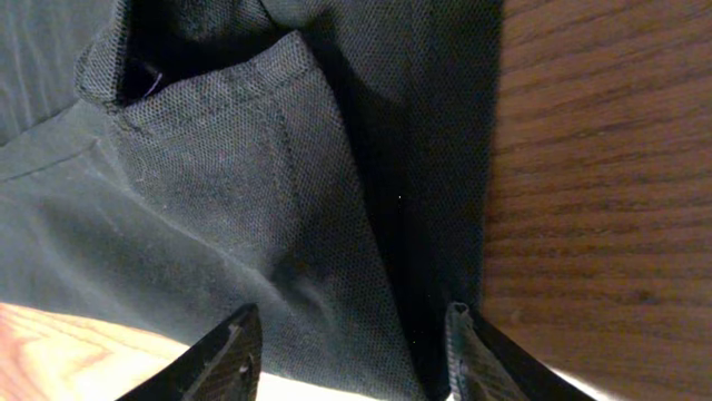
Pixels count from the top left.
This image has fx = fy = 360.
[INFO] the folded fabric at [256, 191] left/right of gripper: left
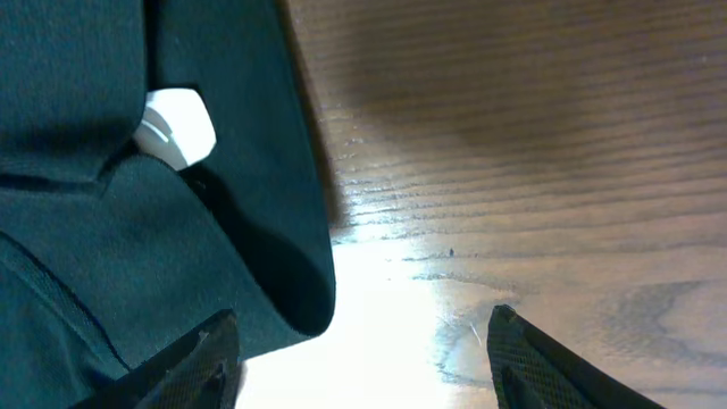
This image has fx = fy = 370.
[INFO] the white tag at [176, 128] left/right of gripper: left
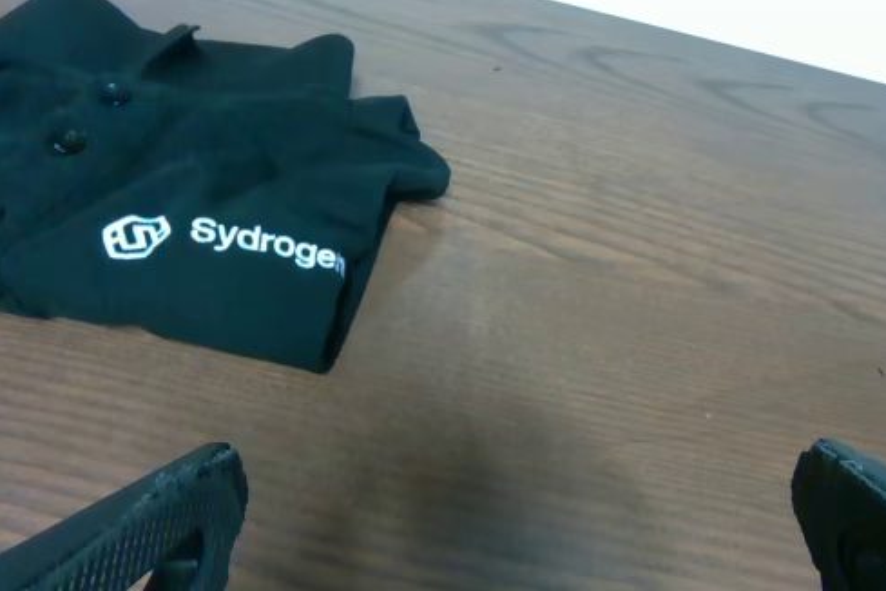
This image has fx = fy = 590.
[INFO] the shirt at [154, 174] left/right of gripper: left
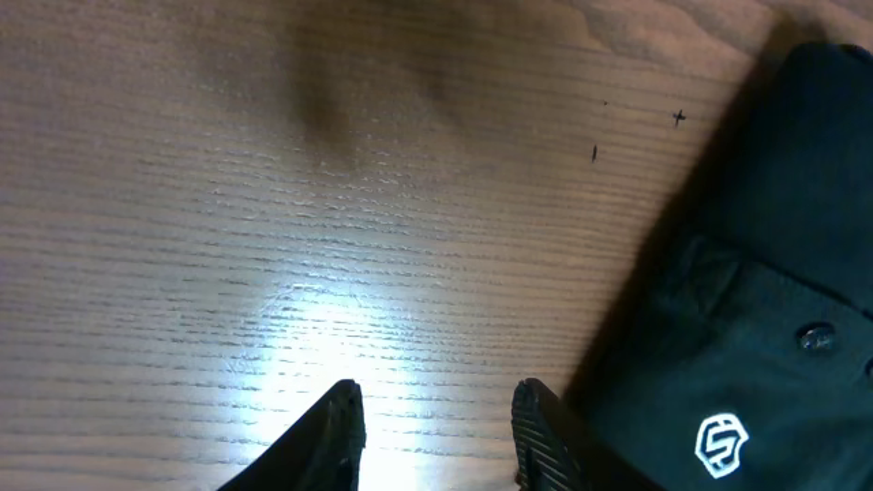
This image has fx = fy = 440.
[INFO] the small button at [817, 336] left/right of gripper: right
